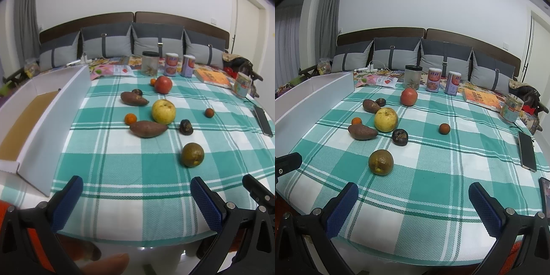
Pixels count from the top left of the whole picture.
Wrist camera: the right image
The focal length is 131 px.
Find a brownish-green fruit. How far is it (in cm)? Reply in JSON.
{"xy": [380, 162], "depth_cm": 22.2}
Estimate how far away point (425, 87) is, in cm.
64.6
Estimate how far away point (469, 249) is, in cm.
14.7
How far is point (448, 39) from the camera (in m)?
1.092
